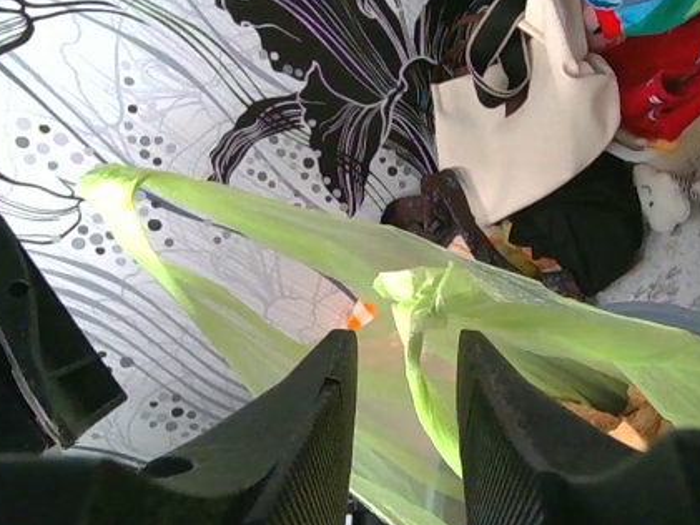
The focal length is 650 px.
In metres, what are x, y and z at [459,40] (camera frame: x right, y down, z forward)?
(0.147, -0.297, 0.854)

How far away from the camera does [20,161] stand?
70.6 centimetres

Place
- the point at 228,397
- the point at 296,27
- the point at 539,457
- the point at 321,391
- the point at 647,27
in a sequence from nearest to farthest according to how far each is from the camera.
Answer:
the point at 539,457 → the point at 321,391 → the point at 647,27 → the point at 296,27 → the point at 228,397

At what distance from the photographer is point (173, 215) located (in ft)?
2.634

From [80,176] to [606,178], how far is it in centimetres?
59.2

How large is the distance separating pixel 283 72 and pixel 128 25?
184mm

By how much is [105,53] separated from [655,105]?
0.581 metres

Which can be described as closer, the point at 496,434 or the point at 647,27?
the point at 496,434

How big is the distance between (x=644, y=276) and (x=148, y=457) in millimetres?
688

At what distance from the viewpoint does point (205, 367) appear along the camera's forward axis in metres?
0.899

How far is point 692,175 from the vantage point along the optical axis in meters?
0.712

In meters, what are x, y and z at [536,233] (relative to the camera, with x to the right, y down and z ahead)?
(0.231, -0.036, 0.784)

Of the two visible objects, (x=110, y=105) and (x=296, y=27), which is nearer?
(x=110, y=105)

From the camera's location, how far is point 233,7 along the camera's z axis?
2.465 ft

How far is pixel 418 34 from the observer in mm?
874

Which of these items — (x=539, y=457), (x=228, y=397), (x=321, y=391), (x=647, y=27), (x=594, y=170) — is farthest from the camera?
(x=228, y=397)

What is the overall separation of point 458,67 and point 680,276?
402 millimetres

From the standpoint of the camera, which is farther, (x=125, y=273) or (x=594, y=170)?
(x=125, y=273)

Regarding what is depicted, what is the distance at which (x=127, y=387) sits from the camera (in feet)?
2.805

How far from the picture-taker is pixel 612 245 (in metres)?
0.723

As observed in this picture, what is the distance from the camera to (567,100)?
0.679 metres

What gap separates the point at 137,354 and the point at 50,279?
14.6cm

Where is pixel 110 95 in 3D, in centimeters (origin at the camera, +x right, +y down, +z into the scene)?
(-26.0, -18.3, 72.5)
